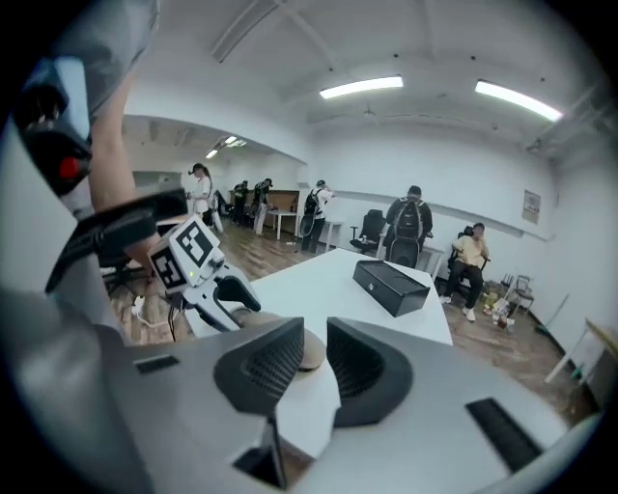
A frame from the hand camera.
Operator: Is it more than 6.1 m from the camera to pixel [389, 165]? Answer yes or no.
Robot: No.
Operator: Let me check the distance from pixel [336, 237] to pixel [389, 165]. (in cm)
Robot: 209.4 cm.
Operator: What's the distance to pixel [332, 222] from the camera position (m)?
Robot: 3.234 m.
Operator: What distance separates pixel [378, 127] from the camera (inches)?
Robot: 102.1 in.
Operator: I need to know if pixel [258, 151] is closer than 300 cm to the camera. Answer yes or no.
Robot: No.
